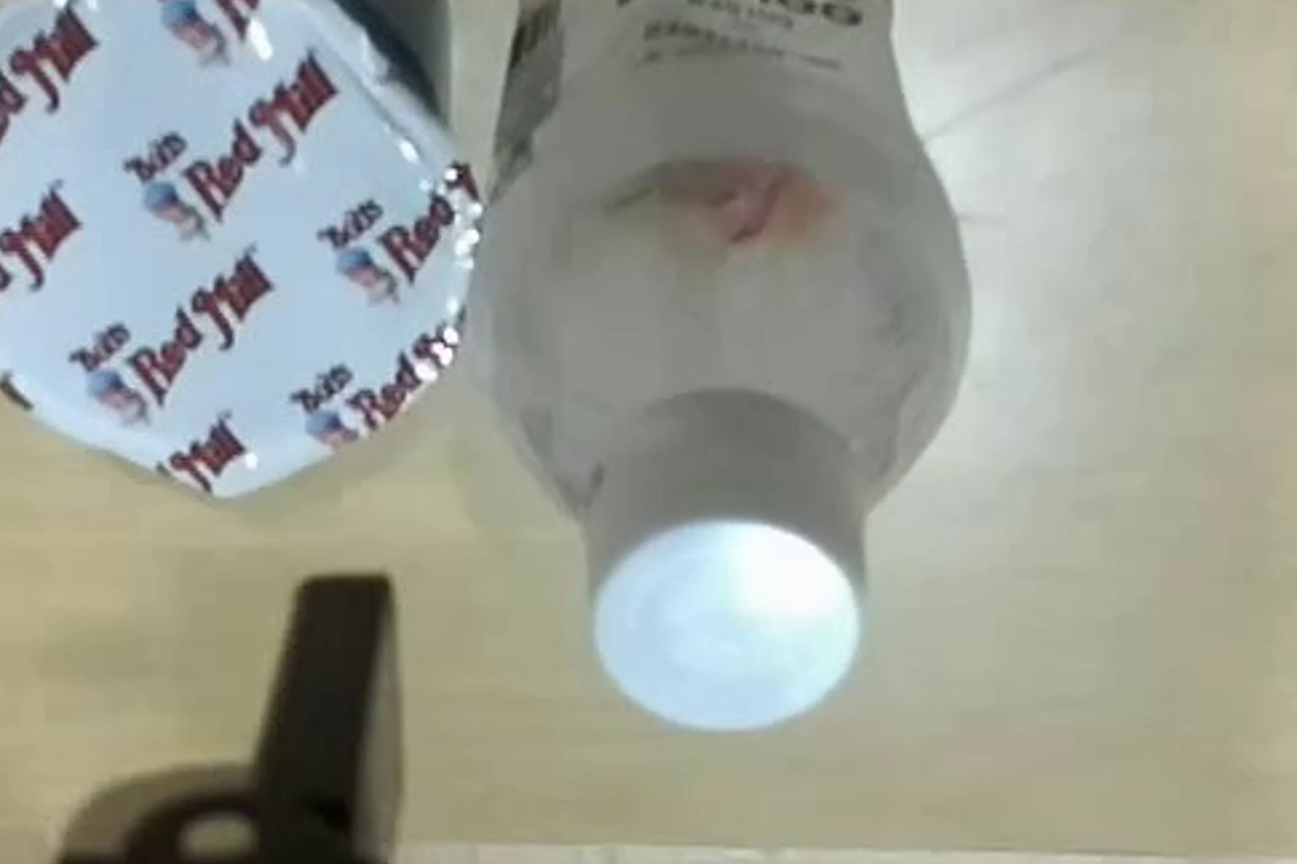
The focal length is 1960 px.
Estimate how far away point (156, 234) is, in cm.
32.6
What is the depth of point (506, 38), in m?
0.394
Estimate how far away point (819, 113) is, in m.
0.248
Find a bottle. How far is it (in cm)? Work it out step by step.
Location: (736, 271)
Edge pixels: (482, 227), (968, 305)
Span in pixels = √((968 - 482)² + (305 - 227)²) = 492 px
Real span ≈ 6.3 cm
Depth = focal length · real span / span in pixels = 1960 · 6.3 / 492 = 25.1 cm
